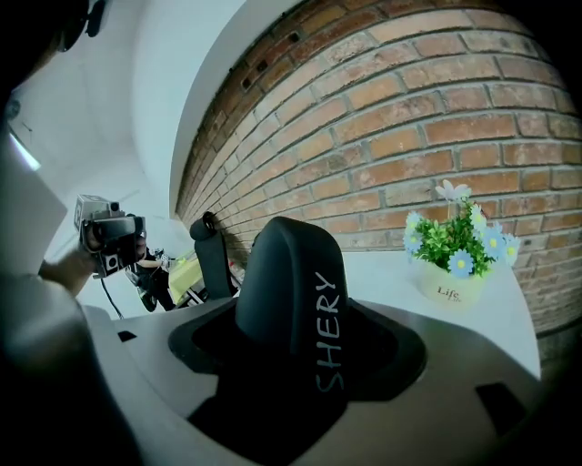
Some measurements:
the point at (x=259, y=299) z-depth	9 centimetres
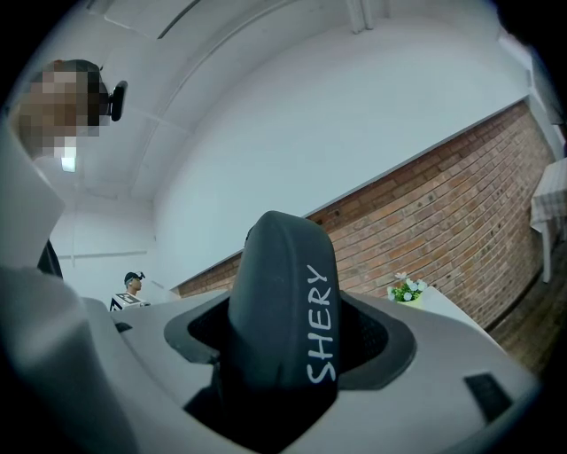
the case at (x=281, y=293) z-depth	7 centimetres
